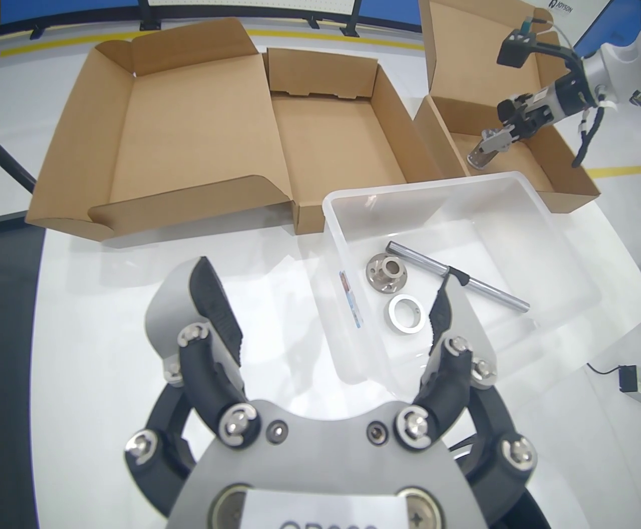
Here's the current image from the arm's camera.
The distance between the lens and the bin is 317 millimetres.
The distance between the lens and the hub is 304 millimetres.
The estimated distance from the hub at (386, 272) to the bin at (501, 181) is 206 millimetres.
